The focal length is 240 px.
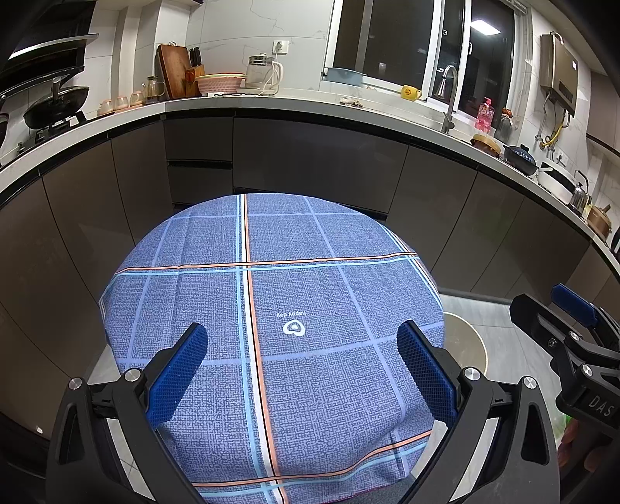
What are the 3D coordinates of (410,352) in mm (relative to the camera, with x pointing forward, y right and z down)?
(99, 50, 44)

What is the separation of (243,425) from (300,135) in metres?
0.88

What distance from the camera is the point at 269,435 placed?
18.5 cm

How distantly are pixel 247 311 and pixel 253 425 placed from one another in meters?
0.15

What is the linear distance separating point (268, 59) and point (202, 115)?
0.52 meters

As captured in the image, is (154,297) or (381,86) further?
(381,86)

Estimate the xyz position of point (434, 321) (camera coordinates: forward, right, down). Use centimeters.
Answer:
(32.3, 20.2, 9.5)

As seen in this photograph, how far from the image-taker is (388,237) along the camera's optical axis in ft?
1.61

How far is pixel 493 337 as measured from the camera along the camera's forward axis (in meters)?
0.97

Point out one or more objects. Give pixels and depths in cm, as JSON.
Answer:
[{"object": "kettle", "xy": [264, 74], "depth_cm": 97.4}, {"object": "blue plaid cloth", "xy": [310, 295], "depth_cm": 34.5}]

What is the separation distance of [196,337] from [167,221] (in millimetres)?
440

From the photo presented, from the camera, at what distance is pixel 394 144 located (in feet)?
2.52

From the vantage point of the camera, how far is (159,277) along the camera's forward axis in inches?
12.83

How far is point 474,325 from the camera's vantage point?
103.7 centimetres

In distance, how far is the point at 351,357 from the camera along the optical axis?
27.2 centimetres

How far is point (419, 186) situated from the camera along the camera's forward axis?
2.788 feet

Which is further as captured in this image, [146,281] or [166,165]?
[166,165]

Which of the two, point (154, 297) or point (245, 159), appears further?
point (245, 159)
